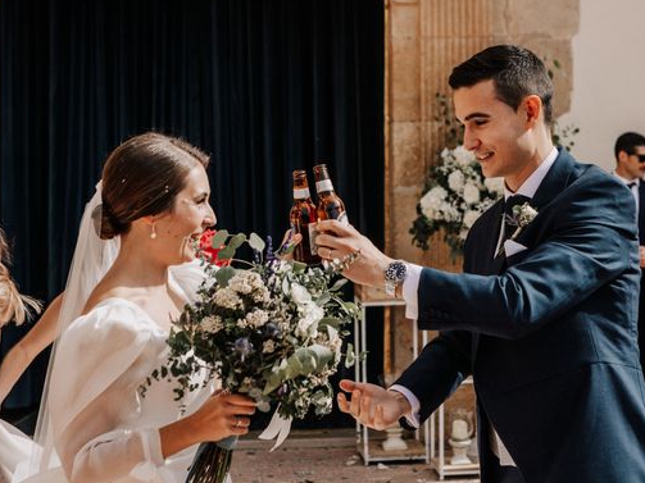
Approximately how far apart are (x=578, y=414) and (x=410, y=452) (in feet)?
15.2

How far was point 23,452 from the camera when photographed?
3.69m

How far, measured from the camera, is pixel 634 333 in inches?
108

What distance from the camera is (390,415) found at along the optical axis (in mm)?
2926

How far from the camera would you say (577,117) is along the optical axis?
24.7 feet

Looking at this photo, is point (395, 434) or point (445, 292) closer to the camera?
point (445, 292)

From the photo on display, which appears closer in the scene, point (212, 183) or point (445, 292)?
point (445, 292)

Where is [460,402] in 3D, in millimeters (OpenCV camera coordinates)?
(872, 1018, 7204)

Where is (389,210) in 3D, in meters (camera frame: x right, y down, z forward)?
(0.44, -0.20, 7.47)

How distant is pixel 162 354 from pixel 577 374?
0.98 m

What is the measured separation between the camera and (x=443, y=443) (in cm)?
668

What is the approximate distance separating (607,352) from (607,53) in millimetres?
5263

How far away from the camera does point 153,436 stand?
2.62m

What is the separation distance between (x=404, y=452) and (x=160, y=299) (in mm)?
4451

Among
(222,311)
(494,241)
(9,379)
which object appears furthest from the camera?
(9,379)

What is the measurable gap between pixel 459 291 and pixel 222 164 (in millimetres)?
5851

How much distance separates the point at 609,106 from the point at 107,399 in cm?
558

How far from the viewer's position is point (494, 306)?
257cm

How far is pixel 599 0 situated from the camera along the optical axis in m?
7.52

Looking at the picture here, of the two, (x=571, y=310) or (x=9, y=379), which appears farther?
(x=9, y=379)

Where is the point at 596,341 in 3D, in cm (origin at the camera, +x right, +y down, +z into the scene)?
(64, 23, 265)

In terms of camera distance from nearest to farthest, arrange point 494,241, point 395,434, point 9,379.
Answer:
point 494,241 < point 9,379 < point 395,434

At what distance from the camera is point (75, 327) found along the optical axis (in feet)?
8.88
